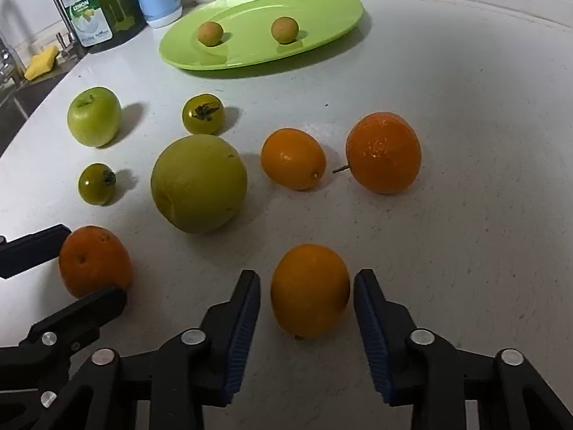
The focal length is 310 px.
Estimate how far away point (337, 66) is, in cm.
24.5
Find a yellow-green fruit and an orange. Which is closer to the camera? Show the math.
Yellow-green fruit: pixel (199, 180), depth ≈ 13.3 cm
Orange: pixel (312, 278), depth ≈ 11.0 cm
Comparison: 11.0 < 13.3
Closer: orange
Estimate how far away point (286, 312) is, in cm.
11.0
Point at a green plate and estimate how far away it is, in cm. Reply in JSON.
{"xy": [326, 11], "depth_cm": 29.9}
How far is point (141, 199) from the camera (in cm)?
18.4
